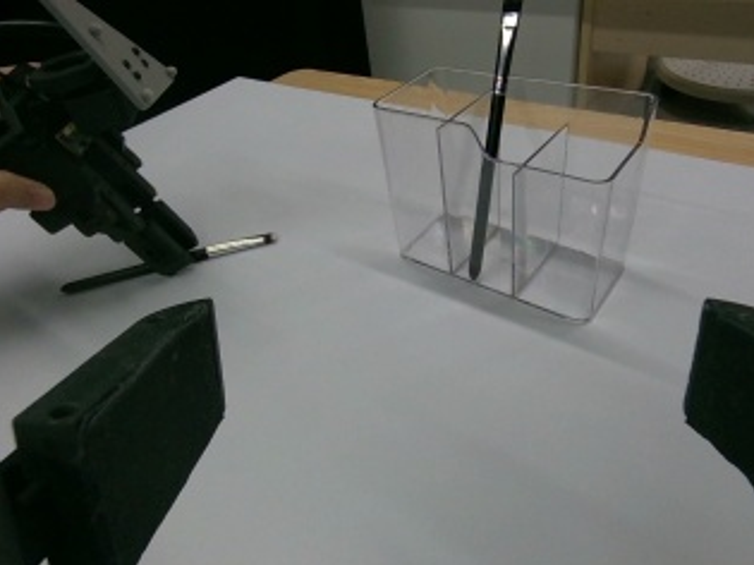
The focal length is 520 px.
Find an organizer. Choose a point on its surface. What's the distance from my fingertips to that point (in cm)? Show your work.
Where the fingertips would meet: pixel (446, 317), depth ~ 11.2 cm
Organizer: pixel (556, 132), depth ~ 26.4 cm
Forward = object depth - fingertip depth = 26.4 - 11.2 = 15.2 cm
Right of the fingertips ~ 6.8 cm
Down from the fingertips ~ -8.5 cm
Distance = sqrt(forward**2 + right**2 + down**2) = sqrt(15.2**2 + 6.8**2 + (-8.5)**2) = 18.7 cm
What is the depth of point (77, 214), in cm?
28.9
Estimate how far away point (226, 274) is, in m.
0.346
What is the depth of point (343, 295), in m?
0.315
